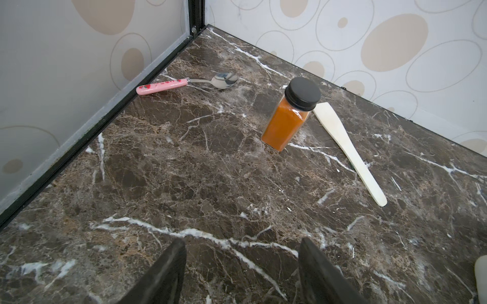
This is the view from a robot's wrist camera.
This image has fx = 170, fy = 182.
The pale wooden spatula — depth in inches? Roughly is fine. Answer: 14 inches
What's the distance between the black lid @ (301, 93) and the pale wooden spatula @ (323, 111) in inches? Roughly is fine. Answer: 7 inches
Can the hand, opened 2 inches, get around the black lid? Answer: Yes
